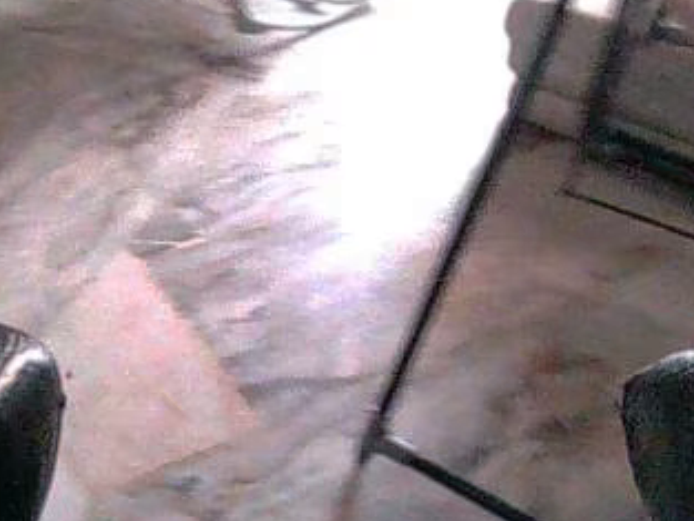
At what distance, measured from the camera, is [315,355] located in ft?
3.385

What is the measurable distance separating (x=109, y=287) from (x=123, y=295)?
0.070 feet

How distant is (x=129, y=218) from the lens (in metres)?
1.163

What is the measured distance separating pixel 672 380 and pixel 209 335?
95.1 cm

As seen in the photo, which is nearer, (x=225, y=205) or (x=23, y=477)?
(x=23, y=477)

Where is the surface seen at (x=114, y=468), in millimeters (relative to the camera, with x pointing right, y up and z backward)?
(-231, -207, -866)

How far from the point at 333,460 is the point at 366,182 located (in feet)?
1.671

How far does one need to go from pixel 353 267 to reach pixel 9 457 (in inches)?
42.87

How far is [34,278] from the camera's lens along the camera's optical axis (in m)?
1.047

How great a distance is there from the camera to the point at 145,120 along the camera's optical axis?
1.346 m

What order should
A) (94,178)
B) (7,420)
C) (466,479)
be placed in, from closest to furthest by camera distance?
(7,420) → (466,479) → (94,178)

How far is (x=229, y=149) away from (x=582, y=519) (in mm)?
715

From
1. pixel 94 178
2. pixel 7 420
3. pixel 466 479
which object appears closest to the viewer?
pixel 7 420

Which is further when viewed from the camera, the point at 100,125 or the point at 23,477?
the point at 100,125

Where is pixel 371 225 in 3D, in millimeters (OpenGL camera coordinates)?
(32, 46, -1247)

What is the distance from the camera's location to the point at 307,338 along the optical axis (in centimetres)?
105.2

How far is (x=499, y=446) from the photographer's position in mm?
979

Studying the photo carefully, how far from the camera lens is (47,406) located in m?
0.091

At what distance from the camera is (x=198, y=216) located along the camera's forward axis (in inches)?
46.95

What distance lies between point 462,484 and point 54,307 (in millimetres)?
500

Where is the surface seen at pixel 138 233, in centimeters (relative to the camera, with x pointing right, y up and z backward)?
(-26.8, 3.3, -114.2)

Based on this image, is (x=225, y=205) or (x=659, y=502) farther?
(x=225, y=205)

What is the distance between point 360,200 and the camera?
128.3 centimetres
